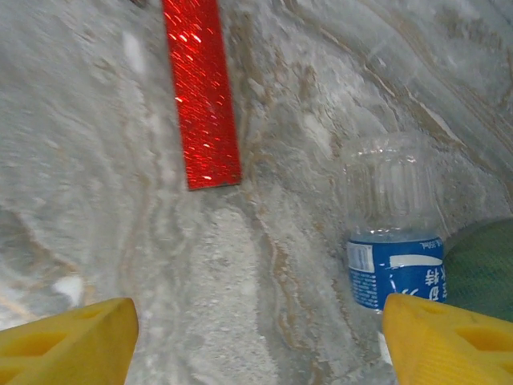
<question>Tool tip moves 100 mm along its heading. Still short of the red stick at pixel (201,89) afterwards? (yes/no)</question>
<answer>yes</answer>
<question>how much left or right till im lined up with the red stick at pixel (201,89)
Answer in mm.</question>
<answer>Around 37 mm left.</answer>
